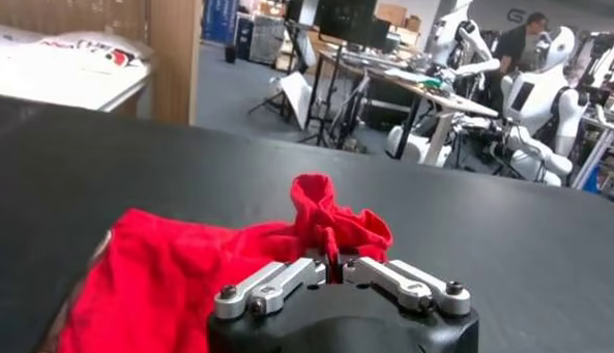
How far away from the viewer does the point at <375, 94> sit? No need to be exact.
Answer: approx. 418 cm
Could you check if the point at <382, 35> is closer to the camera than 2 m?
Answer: no
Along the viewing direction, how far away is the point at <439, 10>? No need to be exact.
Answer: approx. 662 cm
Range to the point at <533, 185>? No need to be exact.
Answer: approx. 76 cm
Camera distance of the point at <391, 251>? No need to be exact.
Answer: approx. 41 cm
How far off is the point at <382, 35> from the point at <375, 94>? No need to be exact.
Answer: approx. 69 cm
